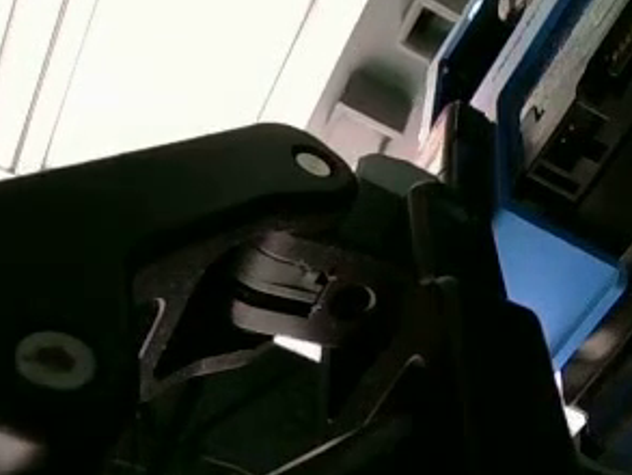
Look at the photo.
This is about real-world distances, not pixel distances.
Input: what is distance between the point at 568,279 and the point at 268,232
Output: ~2.0 inches
Input: How far is the point at 85,247 from the point at 296,96?
Output: ~16.2 inches
Input: Give the depth of the point at 268,232 relative to the camera.
Output: ~4.1 inches
